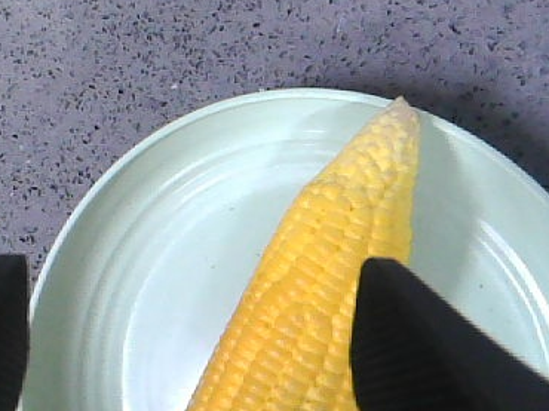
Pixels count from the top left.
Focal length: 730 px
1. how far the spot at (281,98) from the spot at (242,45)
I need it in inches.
2 in
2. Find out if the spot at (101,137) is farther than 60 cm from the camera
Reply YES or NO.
NO
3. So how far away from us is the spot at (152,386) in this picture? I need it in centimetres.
26 cm
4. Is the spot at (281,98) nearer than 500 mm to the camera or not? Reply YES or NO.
YES
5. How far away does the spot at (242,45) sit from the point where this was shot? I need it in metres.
0.27 m
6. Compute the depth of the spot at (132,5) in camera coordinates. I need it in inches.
11 in
